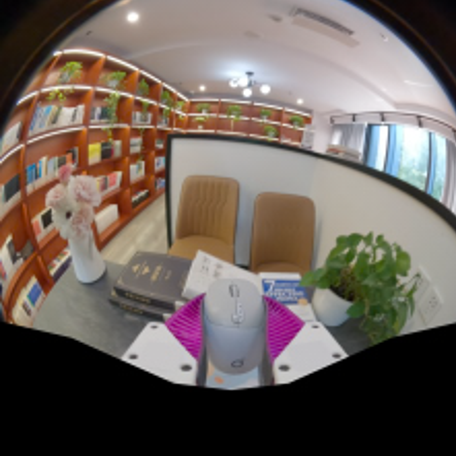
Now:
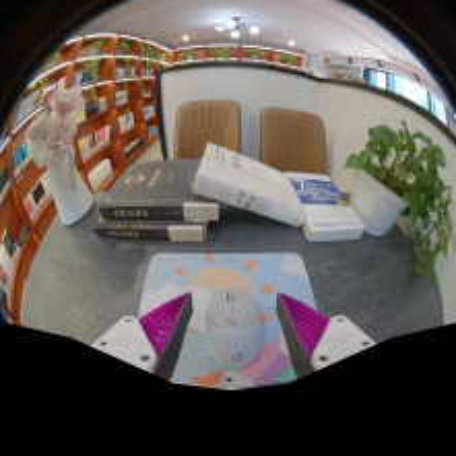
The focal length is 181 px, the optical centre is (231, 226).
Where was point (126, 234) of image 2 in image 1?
[133, 310]
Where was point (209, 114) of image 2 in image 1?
[211, 190]
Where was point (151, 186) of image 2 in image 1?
[153, 281]
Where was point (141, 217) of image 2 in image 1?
[145, 302]
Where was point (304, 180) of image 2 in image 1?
[275, 280]
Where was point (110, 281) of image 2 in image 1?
[120, 339]
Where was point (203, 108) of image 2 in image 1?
[206, 184]
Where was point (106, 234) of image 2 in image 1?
[117, 305]
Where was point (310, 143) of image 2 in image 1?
[299, 226]
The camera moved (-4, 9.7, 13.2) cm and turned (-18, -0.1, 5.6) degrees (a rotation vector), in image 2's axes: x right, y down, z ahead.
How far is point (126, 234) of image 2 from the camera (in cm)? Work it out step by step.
Match in image 1: (133, 310)
Lens distortion: too large to triangulate
Depth ≈ 29.5 cm
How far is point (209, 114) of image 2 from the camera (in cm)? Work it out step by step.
Match in image 1: (211, 190)
Lens distortion: too large to triangulate
Depth ≈ 95.1 cm
